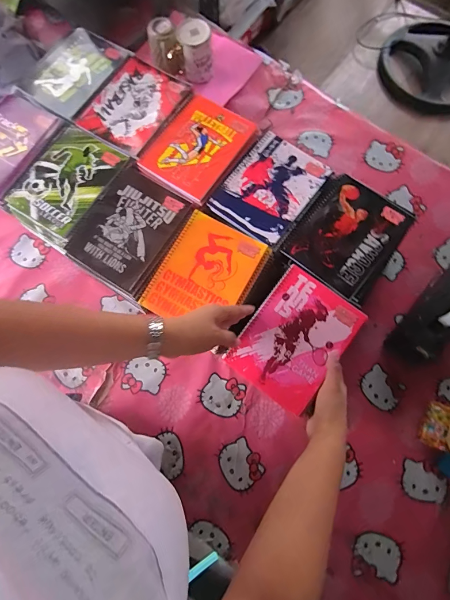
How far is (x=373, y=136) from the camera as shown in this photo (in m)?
0.766

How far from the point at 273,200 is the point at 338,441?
41.5cm

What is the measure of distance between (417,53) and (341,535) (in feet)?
4.863

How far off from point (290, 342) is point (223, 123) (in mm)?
444

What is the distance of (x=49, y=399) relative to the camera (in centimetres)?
27.9

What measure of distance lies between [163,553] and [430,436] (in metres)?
0.536

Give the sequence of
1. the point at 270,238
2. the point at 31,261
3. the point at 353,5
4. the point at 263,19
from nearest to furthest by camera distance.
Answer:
the point at 270,238, the point at 31,261, the point at 263,19, the point at 353,5

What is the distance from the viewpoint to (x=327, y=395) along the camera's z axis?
1.595 feet

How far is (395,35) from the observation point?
1192 millimetres

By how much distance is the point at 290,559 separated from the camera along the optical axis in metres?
0.351

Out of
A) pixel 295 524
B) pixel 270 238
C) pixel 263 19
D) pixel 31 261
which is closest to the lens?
pixel 295 524

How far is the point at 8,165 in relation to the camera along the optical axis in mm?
633

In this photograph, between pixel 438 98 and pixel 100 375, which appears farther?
pixel 438 98

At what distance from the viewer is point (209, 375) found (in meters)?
0.632

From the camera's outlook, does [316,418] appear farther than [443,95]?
No

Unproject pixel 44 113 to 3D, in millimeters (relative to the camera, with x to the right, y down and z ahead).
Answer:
(-366, -379, 658)

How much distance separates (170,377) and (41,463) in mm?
404

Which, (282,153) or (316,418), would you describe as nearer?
(316,418)

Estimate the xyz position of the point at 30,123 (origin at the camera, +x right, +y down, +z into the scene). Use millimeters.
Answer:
(-389, -352, 647)

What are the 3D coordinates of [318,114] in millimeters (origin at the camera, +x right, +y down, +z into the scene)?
(221, -438, 767)

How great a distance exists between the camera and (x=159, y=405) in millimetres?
616

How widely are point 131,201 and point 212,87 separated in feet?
1.313

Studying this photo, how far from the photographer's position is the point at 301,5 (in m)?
1.131
